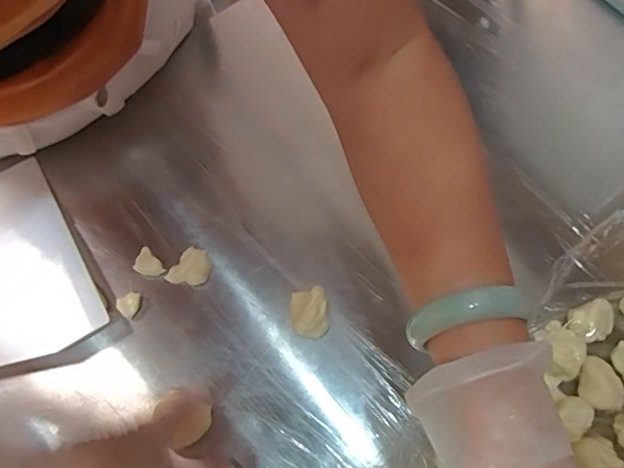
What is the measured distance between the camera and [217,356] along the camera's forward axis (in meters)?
0.400

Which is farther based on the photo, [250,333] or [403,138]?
[250,333]

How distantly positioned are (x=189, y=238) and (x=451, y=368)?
29.6 cm

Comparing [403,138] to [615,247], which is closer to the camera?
[403,138]

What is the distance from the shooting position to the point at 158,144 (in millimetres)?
482

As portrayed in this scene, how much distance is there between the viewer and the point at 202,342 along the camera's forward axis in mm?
405

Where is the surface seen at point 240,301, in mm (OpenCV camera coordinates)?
(-61, 58, 418)

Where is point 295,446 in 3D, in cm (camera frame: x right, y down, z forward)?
(-1.2, 16.2, 37.1)

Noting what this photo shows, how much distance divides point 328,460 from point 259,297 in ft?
0.458

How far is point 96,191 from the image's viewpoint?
0.464 meters

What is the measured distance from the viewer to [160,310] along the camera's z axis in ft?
1.363

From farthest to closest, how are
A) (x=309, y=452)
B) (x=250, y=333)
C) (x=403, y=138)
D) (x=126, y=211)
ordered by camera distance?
(x=126, y=211) > (x=250, y=333) > (x=309, y=452) > (x=403, y=138)

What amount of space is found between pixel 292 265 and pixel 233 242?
5.7 cm

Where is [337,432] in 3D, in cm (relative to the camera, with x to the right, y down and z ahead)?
(2.0, 15.4, 37.5)

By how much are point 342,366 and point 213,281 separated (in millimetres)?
131

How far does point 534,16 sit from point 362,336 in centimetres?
48.9

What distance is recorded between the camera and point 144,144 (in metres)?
0.482

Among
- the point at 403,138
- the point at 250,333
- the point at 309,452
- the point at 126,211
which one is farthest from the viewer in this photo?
the point at 126,211

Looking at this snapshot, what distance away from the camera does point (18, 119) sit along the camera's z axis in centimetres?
40.2

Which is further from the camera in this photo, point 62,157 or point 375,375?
point 62,157

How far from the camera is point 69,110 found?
0.427 meters

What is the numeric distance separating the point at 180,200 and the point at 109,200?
6.5 cm

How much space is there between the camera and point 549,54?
626 millimetres
